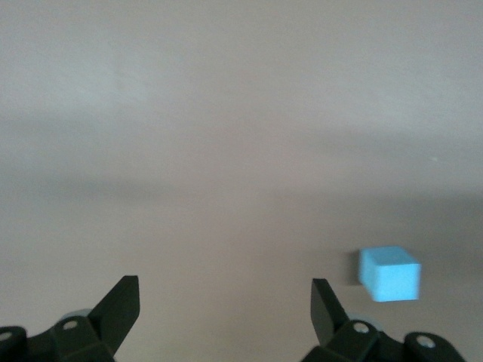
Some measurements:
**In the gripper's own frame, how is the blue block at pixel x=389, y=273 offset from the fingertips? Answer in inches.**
The hand-frame displacement from the fingertips to the blue block at pixel x=389, y=273 is 8.6 in right, 3.4 in down and 9.6 in forward.

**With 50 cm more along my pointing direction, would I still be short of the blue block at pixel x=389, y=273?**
no

